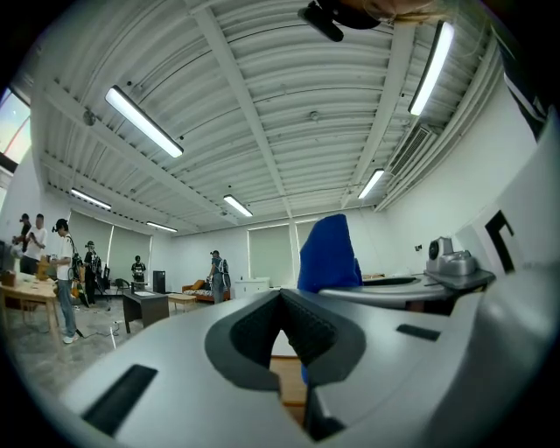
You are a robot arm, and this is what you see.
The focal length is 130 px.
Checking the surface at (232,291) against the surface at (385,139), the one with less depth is the surface at (385,139).
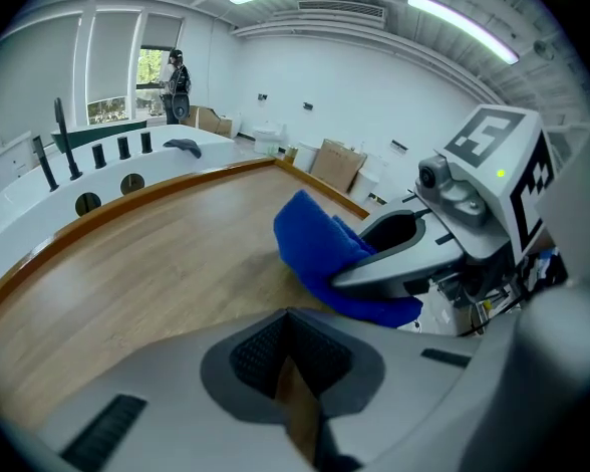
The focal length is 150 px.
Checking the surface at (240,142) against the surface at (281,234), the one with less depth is the surface at (281,234).
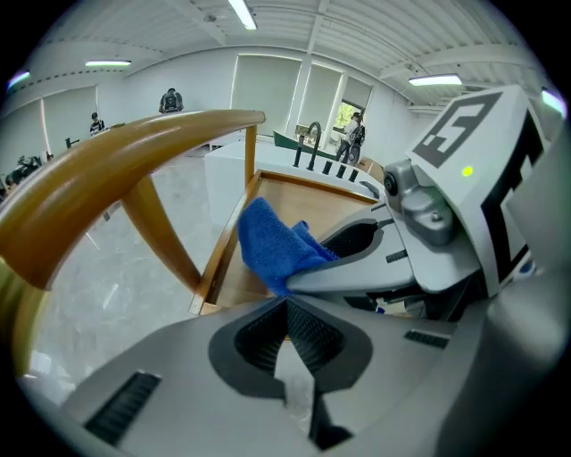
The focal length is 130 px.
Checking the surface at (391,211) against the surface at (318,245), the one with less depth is the surface at (391,211).
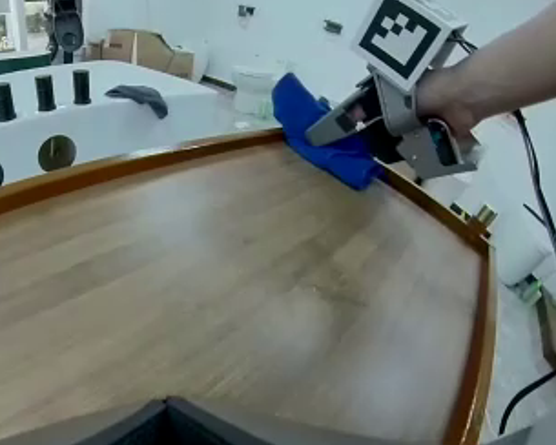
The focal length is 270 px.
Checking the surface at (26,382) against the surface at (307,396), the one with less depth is the surface at (26,382).
